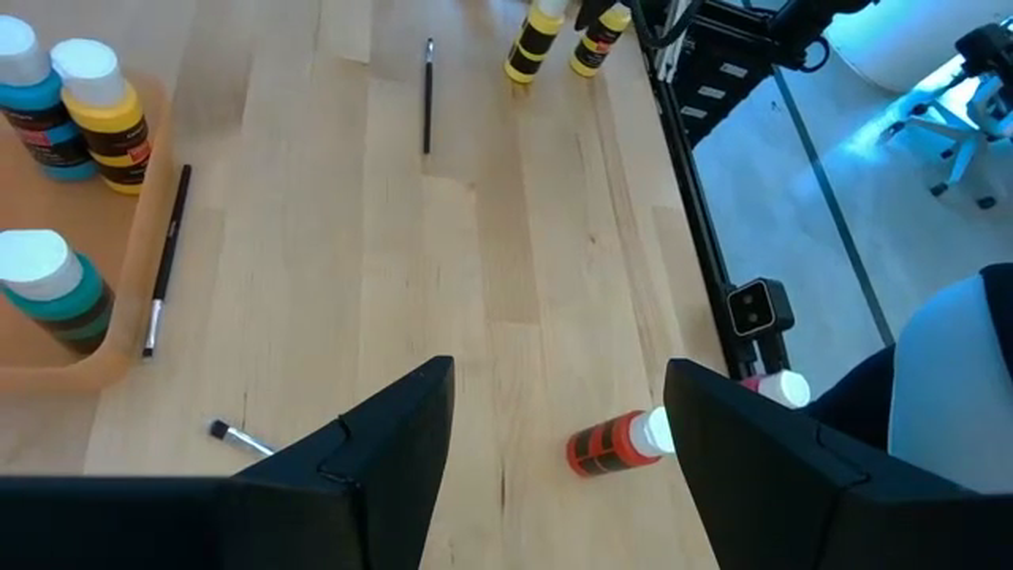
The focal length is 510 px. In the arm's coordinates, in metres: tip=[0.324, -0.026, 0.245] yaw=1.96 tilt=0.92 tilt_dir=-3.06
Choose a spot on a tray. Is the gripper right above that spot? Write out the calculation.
Tray: at (114, 224)
Spot straight below the gripper: (378, 508)
Gap right in the image ≈ -0.190 m
Gap up in the image ≈ 0.160 m
Image right, in the arm's axes = (cos(yaw), sin(yaw)) = (cos(1.96), sin(1.96)) = (-0.379, 0.925)
Image up, in the arm's axes = (-sin(yaw), cos(yaw)) = (-0.925, -0.379)
Move = gap right · image right + gap up · image up = -0.190 · (-0.379, 0.925) + 0.160 · (-0.925, -0.379) = (-0.076, -0.236) m
Target = tip + move = (0.324, -0.026) + (-0.076, -0.236) = (0.248, -0.262) m
Length of the move = √((-0.076)² + (-0.236)²) = 0.248 m
Lined up (within 0.02 m)? 0.248 ≥ 0.02, so no
